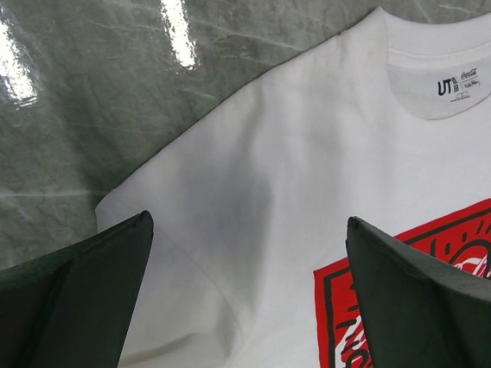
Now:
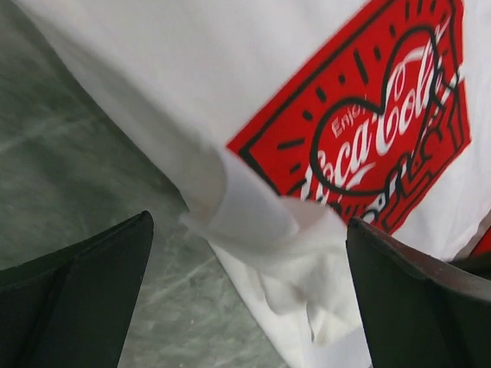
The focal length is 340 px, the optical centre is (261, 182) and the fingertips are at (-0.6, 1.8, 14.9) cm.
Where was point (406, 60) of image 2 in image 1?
[465, 262]
